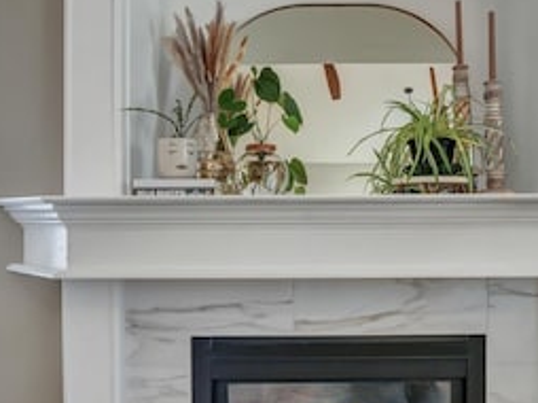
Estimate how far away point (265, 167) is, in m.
2.232
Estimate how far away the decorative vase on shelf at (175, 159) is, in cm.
212.1
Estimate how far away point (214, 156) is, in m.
2.176
